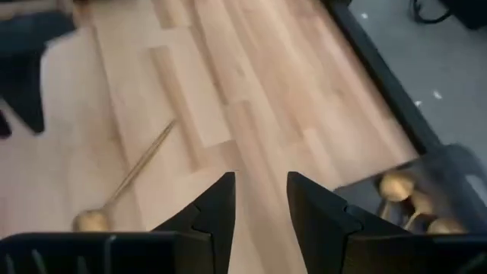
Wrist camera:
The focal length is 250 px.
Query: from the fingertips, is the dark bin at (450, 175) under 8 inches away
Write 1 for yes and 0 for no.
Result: 0
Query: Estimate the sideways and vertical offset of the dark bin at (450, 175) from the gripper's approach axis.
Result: 9.2 inches to the right / 3.4 inches down
